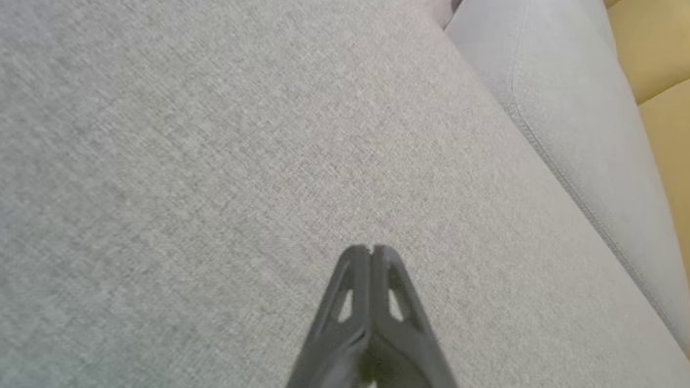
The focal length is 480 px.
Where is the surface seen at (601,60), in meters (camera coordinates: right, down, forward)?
(0.574, -0.298, 1.043)

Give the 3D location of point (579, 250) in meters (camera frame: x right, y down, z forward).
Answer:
(0.178, 0.043, 0.349)

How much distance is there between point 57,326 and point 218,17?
131mm

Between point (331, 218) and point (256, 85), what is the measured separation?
0.060 metres

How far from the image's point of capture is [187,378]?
0.417 ft

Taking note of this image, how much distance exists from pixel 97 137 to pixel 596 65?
1028 mm

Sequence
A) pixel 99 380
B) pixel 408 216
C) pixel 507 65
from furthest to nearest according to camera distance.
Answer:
pixel 507 65 → pixel 408 216 → pixel 99 380

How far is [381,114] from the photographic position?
24.0 cm

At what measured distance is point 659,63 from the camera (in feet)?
5.206

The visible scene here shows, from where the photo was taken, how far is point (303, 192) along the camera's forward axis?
0.180 meters

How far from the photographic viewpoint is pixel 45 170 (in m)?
0.127

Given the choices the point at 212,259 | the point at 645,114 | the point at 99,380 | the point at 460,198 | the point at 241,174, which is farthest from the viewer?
the point at 645,114

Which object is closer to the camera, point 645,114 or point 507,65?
point 507,65

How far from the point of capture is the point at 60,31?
0.481 ft

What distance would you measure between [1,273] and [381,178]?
144mm

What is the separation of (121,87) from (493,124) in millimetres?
273

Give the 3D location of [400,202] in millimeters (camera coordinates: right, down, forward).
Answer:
(25, 4, 216)

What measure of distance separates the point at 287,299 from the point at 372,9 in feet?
0.676

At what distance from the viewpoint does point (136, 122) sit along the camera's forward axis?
0.150m

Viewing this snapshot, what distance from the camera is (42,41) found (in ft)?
0.464

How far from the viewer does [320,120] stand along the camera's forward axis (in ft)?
0.675

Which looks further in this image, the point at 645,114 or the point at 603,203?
the point at 645,114

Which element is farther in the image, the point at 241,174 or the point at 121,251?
the point at 241,174
